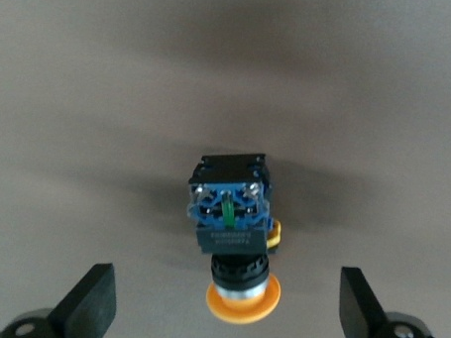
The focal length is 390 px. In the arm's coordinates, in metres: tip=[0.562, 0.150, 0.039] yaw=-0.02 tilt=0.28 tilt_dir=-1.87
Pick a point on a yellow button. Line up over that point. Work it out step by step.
Yellow button: pixel (232, 238)
Going straight down, the gripper lands at: (235, 251)
Offset right in the image ≈ -0.001 m
Offset up in the image ≈ 0.008 m
Image right, in the arm's axes = (cos(yaw), sin(yaw)) = (cos(-0.02), sin(-0.02)) = (1.000, -0.020)
Image up, in the arm's axes = (-sin(yaw), cos(yaw)) = (0.020, 1.000)
Move = offset right × image right + offset up × image up = -0.001 × (1.000, -0.020) + 0.008 × (0.020, 1.000) = (-0.001, 0.008) m
Target = tip + move = (0.562, 0.150) + (-0.001, 0.008) = (0.561, 0.158) m
Distance to move = √((-0.001)² + 0.008²) = 0.008 m
Already lined up (within 0.02 m)? 0.008 < 0.02, so yes
